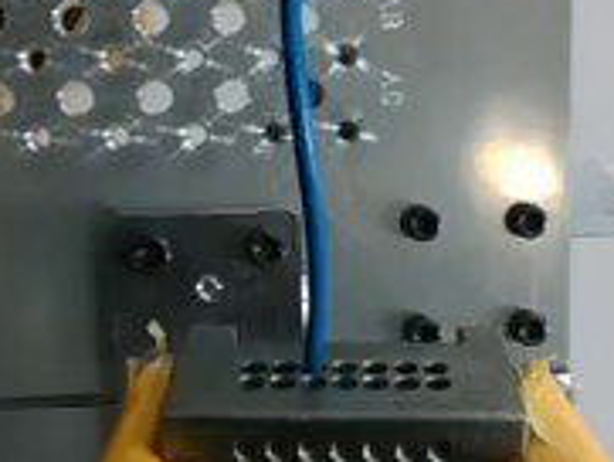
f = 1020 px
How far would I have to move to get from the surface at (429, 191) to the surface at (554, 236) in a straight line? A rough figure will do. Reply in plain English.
The surface at (429, 191) and the surface at (554, 236) sit about 0.04 meters from each other.
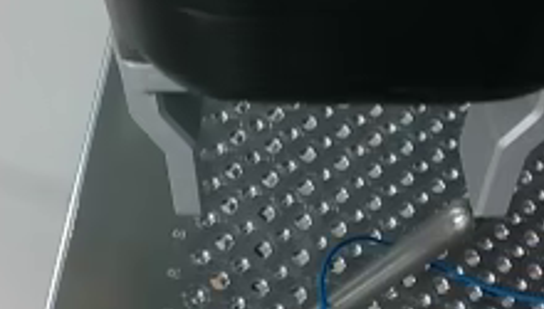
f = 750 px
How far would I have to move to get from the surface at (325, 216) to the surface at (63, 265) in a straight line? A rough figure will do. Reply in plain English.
The surface at (325, 216) and the surface at (63, 265) sit about 0.13 meters from each other.
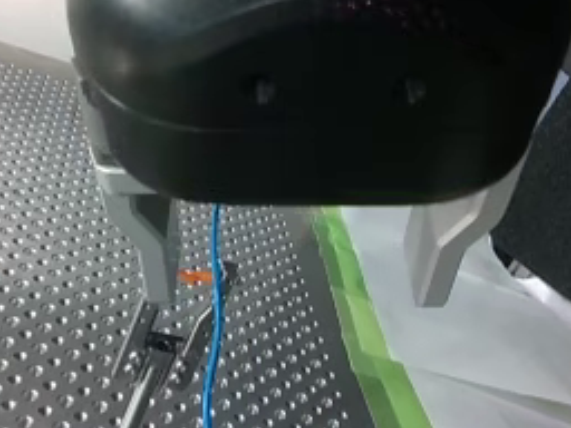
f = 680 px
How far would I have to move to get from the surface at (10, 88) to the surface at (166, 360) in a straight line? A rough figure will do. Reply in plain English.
The surface at (10, 88) and the surface at (166, 360) sit about 0.55 meters from each other.
